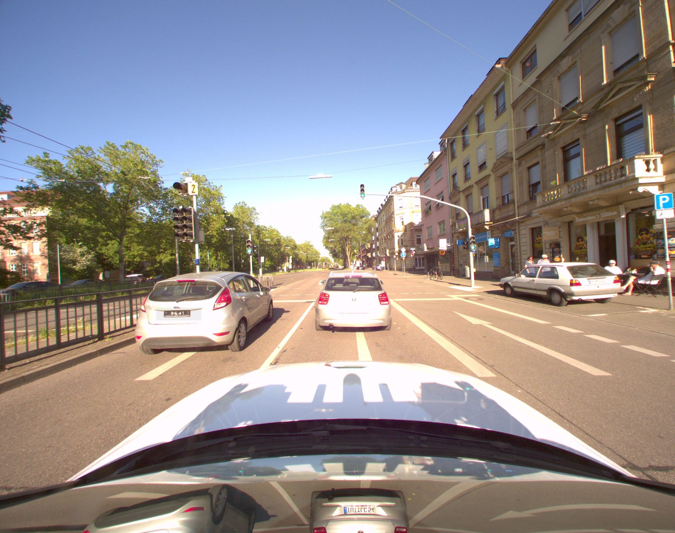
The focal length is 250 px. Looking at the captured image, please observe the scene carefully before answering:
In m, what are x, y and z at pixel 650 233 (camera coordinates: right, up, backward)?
(11.55, 1.17, -9.45)

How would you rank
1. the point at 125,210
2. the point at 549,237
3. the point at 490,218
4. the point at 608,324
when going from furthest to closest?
the point at 125,210 → the point at 490,218 → the point at 549,237 → the point at 608,324

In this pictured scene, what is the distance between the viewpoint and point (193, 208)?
28.7 ft

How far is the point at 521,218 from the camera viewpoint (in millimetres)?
15592

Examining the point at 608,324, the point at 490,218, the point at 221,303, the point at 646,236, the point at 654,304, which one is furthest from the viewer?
the point at 490,218

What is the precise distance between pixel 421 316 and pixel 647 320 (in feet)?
17.5

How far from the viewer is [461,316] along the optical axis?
23.8 ft

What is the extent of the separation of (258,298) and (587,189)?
13.6m

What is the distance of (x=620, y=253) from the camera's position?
10398 mm

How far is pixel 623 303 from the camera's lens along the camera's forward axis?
810cm

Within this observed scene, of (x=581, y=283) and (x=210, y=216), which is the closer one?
(x=581, y=283)

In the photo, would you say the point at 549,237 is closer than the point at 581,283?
No

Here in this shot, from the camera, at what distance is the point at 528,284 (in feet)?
32.2

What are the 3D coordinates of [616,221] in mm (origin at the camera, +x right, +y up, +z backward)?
(11334, 1767, -10454)

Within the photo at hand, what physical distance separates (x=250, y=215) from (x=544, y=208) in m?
60.6

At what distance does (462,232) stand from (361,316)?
20742 millimetres

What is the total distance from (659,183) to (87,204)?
43619mm

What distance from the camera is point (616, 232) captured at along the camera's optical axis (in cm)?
1046

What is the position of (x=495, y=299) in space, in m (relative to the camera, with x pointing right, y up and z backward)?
(6.37, -1.42, -10.51)

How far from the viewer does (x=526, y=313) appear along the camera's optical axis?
25.1 ft

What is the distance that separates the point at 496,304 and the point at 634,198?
6.90 metres

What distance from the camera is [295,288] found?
55.5 ft

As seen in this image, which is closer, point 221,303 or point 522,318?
point 221,303
